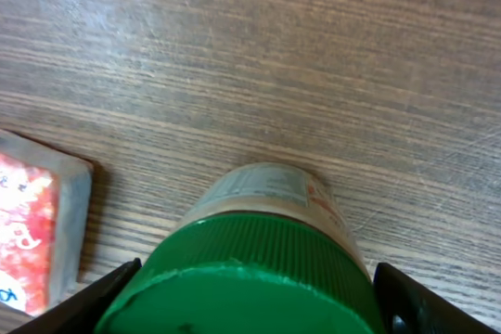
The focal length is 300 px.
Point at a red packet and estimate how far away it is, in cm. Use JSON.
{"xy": [10, 223], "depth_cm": 12.3}
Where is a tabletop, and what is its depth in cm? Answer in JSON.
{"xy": [353, 65], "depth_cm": 11.9}
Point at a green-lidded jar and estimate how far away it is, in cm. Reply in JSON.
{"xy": [270, 199], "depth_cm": 8.7}
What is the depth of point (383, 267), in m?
0.088
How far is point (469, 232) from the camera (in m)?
0.129
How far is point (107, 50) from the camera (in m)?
0.130
